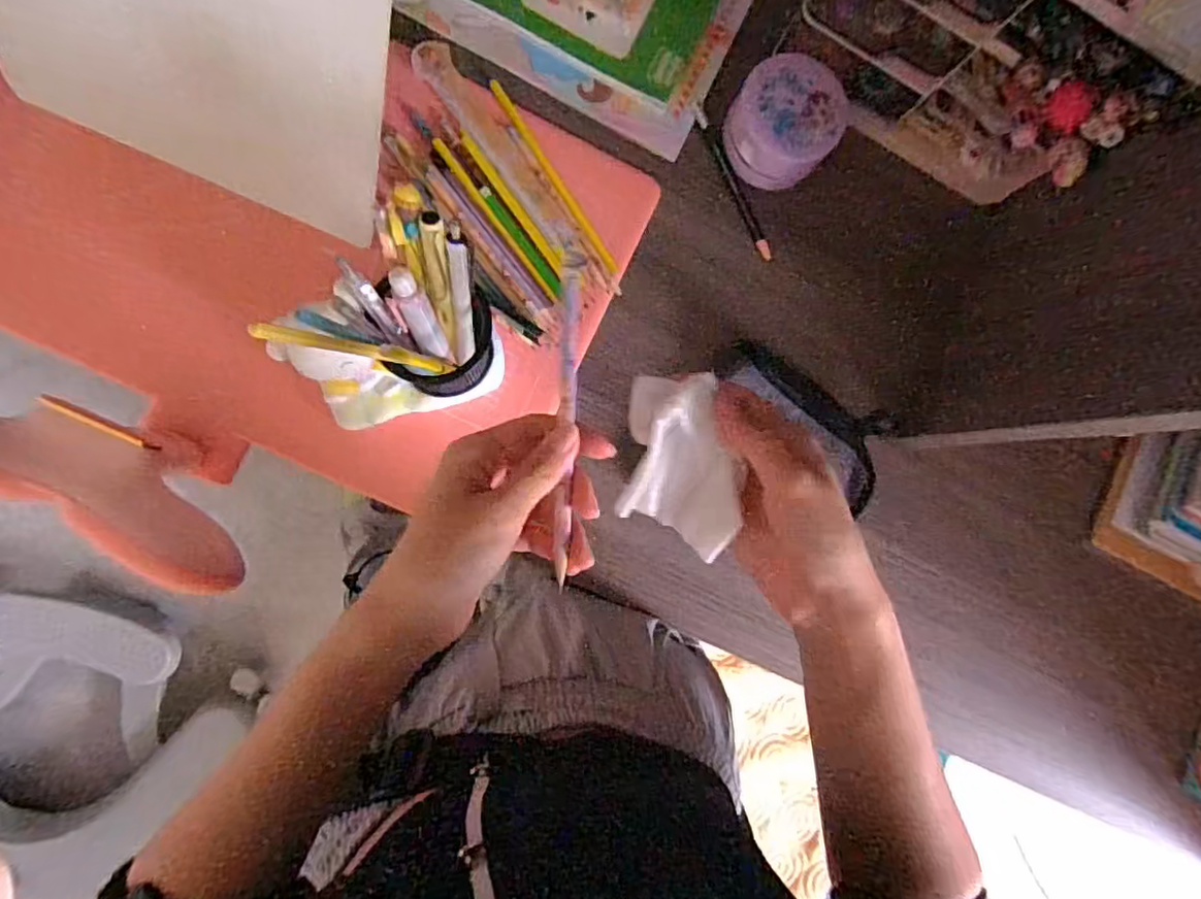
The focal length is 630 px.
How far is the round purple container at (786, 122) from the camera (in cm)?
50.9
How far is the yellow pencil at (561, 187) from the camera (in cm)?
49.9
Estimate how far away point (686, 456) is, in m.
0.298
